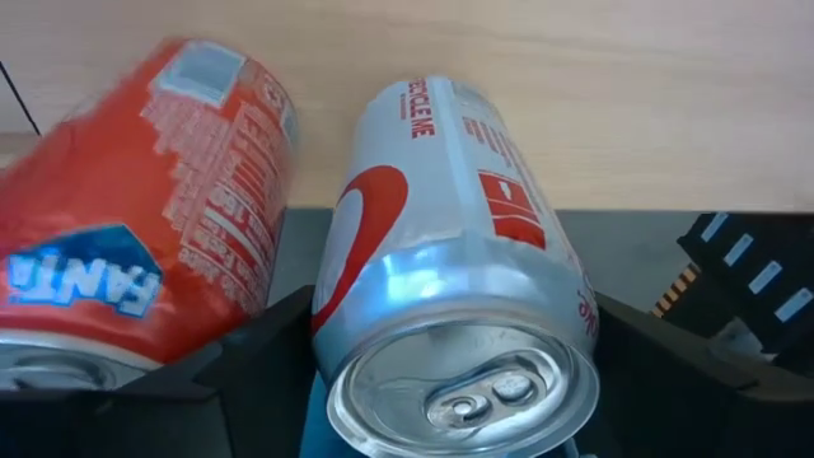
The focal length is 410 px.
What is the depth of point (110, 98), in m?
0.10
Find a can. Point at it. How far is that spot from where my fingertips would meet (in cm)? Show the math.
Where the fingertips would meet: pixel (448, 304), depth ≈ 11.0 cm
Can: pixel (455, 322), depth ≈ 7.6 cm
Forward = object depth − fingertip depth = 7.6 − 11.0 = -3.4 cm
Right of the fingertips ≈ -0.2 cm
Down from the fingertips ≈ -0.2 cm
Distance = √(forward² + right² + down²) = √((-3.4)² + (-0.2)² + (-0.2)²) = 3.4 cm
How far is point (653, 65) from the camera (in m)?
0.17
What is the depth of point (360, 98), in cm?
16.7
